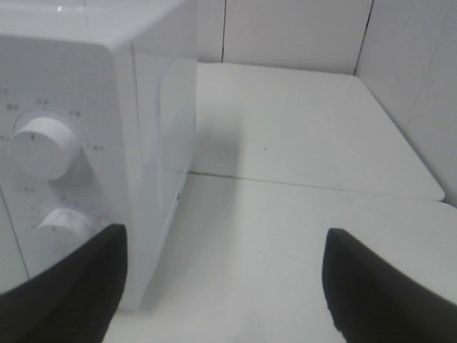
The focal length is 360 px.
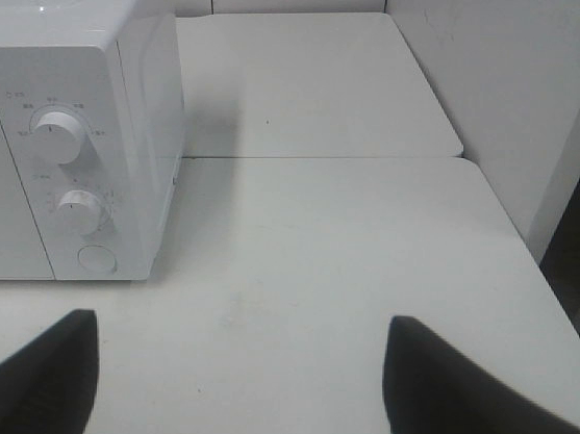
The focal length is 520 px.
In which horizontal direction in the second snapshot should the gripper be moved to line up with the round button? left
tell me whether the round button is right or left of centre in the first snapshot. left
